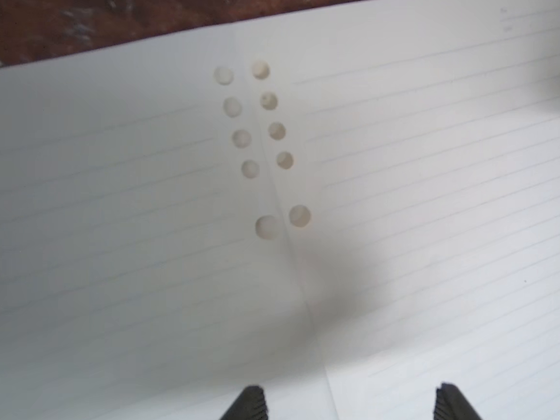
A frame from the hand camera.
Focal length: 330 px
Looking through the camera, the spot at pixel x=361, y=261 is about 5 inches away.
The depth of the spot at pixel x=193, y=77 is 5 inches.
The distance of the spot at pixel x=355, y=274 from the spot at pixel x=21, y=342 is about 4 inches.
The segment joining the spot at pixel x=221, y=133 and the spot at pixel x=467, y=241 has a length of 4 inches.
Relative to the camera, the spot at pixel x=200, y=94 sits at a depth of 5 inches.
Between the spot at pixel x=361, y=261 and the spot at pixel x=193, y=77, the distance is 3 inches.
The spot at pixel x=21, y=342 has a depth from the camera of 5 inches.
